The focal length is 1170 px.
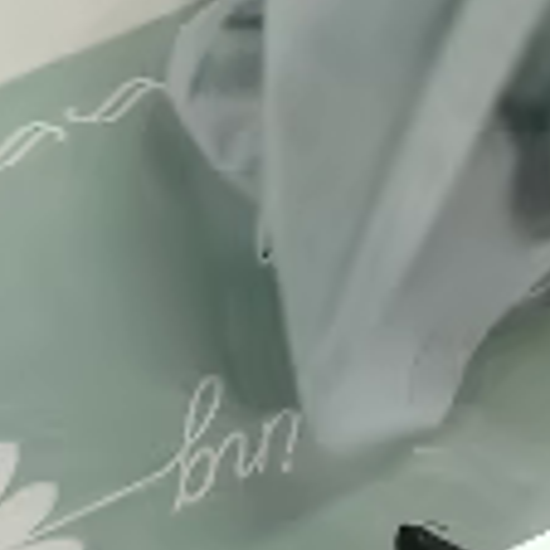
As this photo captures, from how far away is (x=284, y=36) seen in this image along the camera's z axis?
1.240 feet

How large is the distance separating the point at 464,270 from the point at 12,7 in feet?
0.557

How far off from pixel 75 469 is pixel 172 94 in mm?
122

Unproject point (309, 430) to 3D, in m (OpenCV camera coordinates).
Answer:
(0.011, 0.052, 0.390)

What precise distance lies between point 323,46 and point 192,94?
4.5 centimetres

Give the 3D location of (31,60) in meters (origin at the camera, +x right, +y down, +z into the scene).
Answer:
(-0.074, -0.065, 0.356)

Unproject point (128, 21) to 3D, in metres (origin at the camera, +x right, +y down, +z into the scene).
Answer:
(-0.045, -0.077, 0.364)

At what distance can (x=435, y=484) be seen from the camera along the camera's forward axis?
1.330 ft

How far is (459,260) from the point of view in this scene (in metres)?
0.401

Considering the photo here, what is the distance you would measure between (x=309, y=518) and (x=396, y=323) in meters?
0.072

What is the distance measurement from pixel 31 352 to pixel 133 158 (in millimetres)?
69

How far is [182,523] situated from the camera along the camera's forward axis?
14.92 inches

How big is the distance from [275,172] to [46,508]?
0.130m

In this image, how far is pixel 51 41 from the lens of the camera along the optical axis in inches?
14.07

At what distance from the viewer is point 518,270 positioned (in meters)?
0.408

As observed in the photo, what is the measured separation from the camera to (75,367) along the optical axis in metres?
0.365

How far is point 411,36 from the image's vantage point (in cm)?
39.0

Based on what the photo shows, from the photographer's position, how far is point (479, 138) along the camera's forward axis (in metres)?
0.398
